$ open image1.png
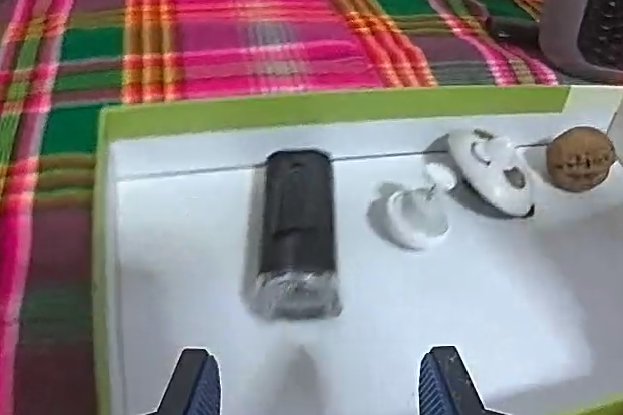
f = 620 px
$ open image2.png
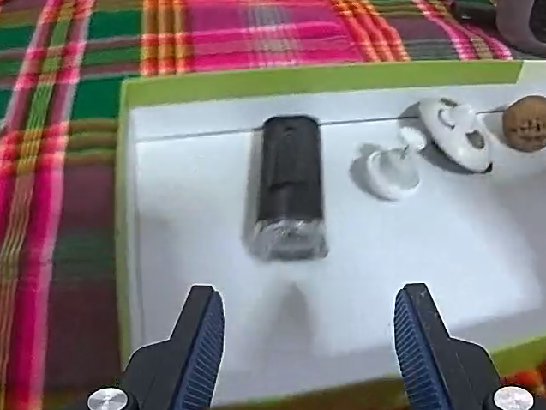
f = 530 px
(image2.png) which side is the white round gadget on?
right
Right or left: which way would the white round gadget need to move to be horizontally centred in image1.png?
left
